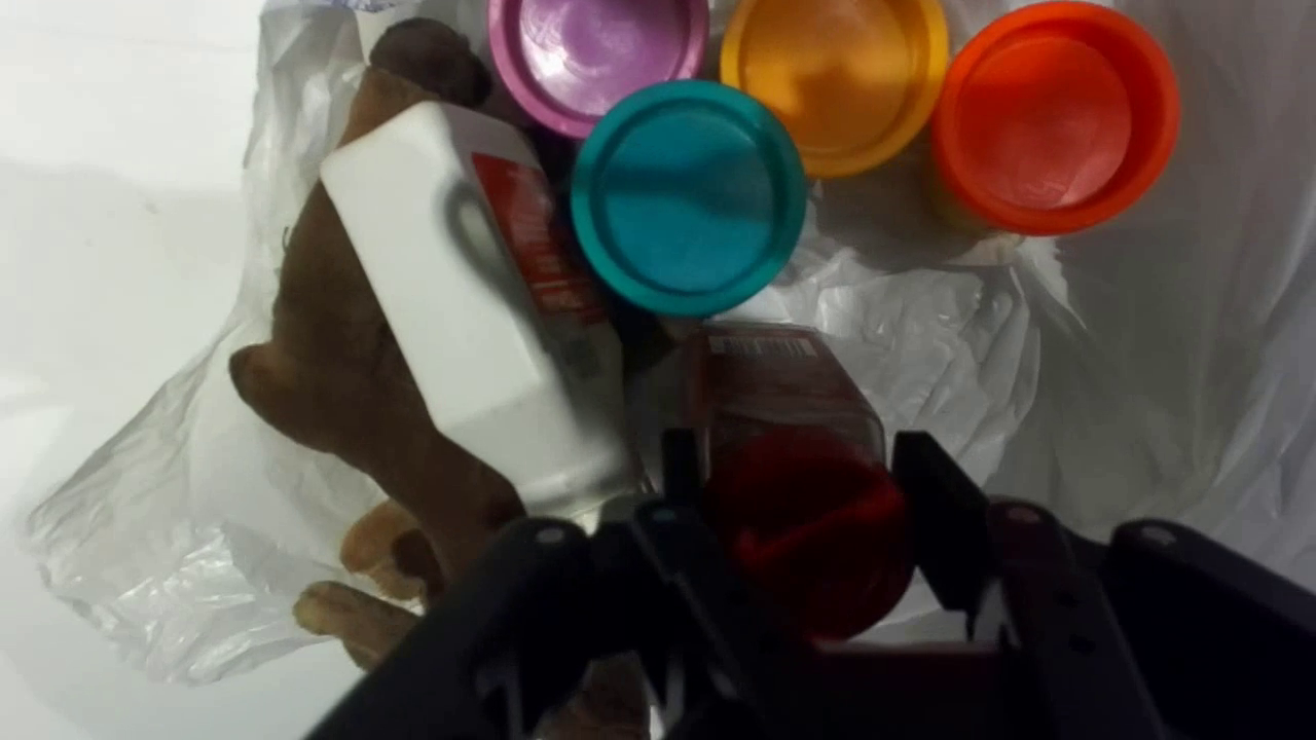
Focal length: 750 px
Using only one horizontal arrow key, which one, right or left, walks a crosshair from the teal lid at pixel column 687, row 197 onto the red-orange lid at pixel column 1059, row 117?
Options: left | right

right

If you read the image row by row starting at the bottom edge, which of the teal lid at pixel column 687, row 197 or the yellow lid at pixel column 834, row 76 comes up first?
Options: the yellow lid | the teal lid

the teal lid

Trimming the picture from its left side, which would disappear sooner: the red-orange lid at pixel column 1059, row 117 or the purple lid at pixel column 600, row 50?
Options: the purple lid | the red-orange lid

the purple lid

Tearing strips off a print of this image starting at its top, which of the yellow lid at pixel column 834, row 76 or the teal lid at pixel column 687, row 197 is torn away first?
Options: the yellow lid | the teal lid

the yellow lid

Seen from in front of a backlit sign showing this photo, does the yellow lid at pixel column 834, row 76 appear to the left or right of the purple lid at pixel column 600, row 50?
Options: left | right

right

